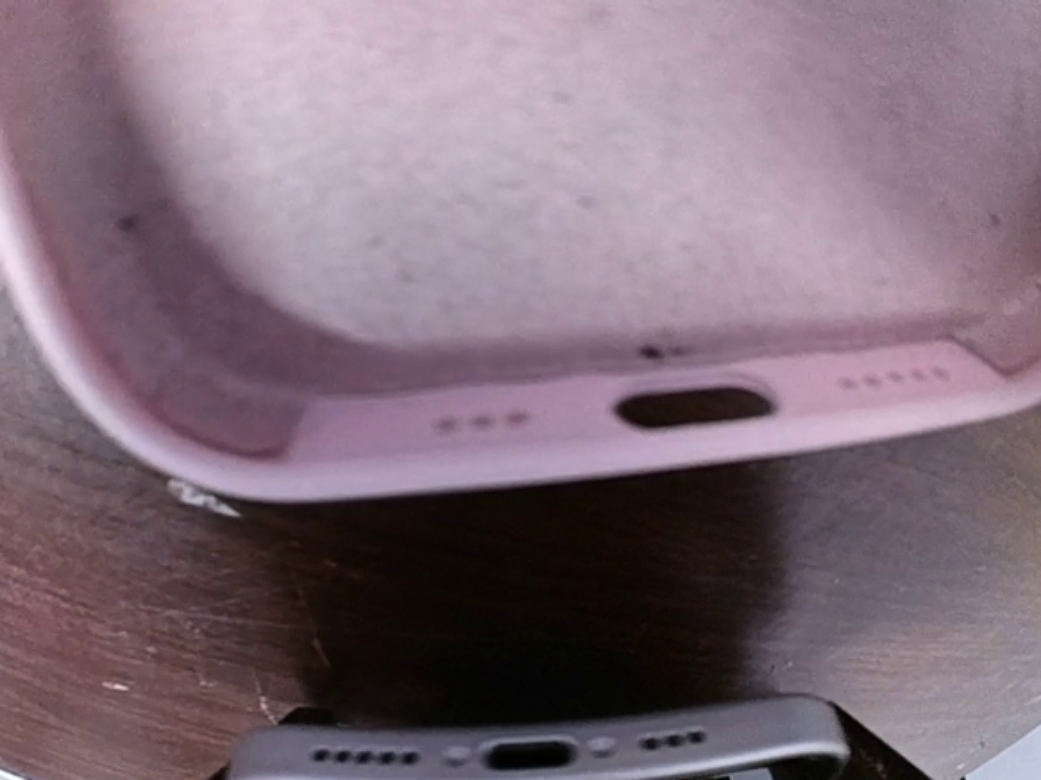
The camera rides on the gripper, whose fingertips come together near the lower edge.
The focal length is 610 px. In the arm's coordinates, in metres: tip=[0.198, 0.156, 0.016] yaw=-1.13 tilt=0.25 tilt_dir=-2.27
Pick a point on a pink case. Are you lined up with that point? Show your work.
Pink case: at (331, 249)
Spot straight below the gripper: (556, 706)
Gap right in the image ~ -0.017 m
Gap up in the image ~ 0.084 m
Image right, in the arm's axes = (cos(yaw), sin(yaw)) = (cos(-1.13), sin(-1.13)) = (0.427, -0.904)
Image up, in the arm's axes = (-sin(yaw), cos(yaw)) = (0.904, 0.427)
Move = gap right * image right + gap up * image up = -0.017 * (0.427, -0.904) + 0.084 * (0.904, 0.427) = (0.069, 0.051) m
Goal = tip + move = (0.198, 0.156) + (0.069, 0.051) = (0.267, 0.207) m
Distance to move = sqrt(0.069**2 + 0.051**2) = 0.086 m
Lined up (within 0.02 m)? 0.086 >= 0.02, so no
